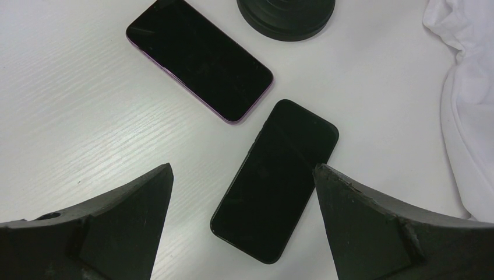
### Looking at this frame, should the TCP go left to align with the crumpled white cloth at pixel (466, 105)? Answer yes or no.
no

### After a 7.1cm push forward along its pointing axis, is the end effector still shy of the glossy pink-edged phone at pixel (198, 58)? Answer yes or no.
yes

### What's the left-right separation from the fingertips to the glossy pink-edged phone at pixel (198, 58)?
left by 4.6cm

### Approach-axis distance from fingertips to the crumpled white cloth at pixel (466, 105), please.
11.3cm

